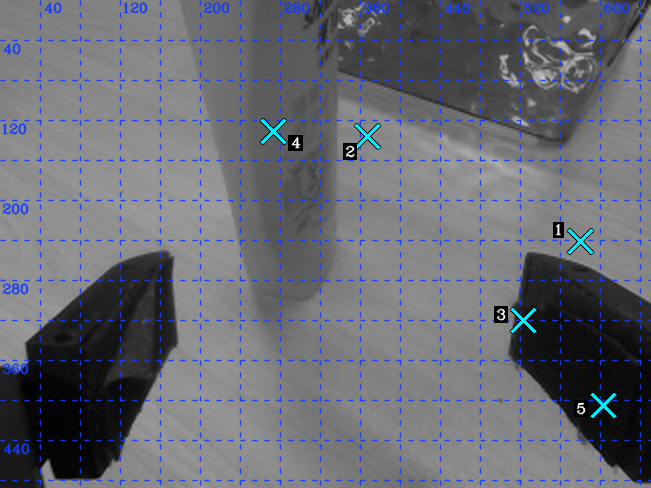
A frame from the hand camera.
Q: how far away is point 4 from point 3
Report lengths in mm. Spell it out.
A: seventy-five millimetres
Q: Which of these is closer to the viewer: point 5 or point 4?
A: point 5
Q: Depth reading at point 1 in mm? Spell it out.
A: two hundred six millimetres
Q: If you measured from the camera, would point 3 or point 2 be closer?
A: point 3
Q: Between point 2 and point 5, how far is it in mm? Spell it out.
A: two hundred five millimetres
